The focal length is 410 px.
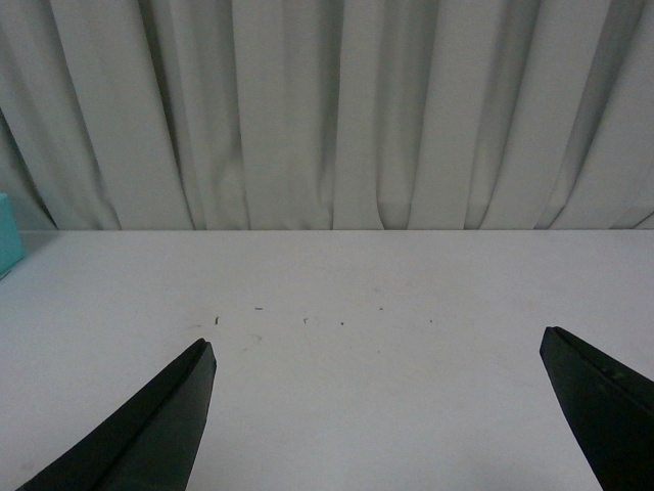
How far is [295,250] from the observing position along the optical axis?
65.4 cm

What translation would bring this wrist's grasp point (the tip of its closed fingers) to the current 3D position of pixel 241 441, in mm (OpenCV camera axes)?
(-84, 148, 260)

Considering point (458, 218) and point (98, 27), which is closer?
point (98, 27)

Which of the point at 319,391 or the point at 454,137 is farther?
the point at 454,137

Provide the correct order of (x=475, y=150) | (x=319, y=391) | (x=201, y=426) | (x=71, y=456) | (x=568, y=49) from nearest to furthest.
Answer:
1. (x=71, y=456)
2. (x=201, y=426)
3. (x=319, y=391)
4. (x=568, y=49)
5. (x=475, y=150)

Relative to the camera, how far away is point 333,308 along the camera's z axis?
0.52 metres

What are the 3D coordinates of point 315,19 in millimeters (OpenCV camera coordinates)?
(-14, -275, 482)

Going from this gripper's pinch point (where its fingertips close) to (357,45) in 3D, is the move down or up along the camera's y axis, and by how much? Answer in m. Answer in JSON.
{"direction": "up", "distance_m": 0.274}

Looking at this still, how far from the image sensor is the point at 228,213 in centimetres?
64.5

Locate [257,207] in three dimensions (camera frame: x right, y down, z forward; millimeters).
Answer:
(-108, -66, 624)

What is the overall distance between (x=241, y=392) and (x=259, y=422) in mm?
41

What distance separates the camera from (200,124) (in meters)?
0.56

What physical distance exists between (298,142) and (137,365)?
347mm

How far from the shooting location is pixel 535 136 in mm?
557

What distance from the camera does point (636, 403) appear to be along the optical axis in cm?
7.2

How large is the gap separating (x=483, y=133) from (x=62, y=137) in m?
0.60

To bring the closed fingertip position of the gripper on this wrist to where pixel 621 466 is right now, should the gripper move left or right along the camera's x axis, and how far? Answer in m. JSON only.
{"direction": "right", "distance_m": 0.048}

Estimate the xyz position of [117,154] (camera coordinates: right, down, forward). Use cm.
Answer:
(-29.9, -13.6, 57.4)

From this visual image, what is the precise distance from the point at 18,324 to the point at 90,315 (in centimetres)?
8.1

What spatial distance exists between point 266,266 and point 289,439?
295 mm

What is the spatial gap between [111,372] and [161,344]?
5.7cm

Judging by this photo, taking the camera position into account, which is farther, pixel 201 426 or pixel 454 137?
pixel 454 137

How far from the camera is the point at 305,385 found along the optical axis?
0.41 meters

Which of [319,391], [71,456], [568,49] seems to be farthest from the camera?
[568,49]

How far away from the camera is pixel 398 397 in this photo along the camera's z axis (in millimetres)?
400

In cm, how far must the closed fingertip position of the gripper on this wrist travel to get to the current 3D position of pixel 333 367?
34.7

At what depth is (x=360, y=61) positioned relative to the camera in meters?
0.51
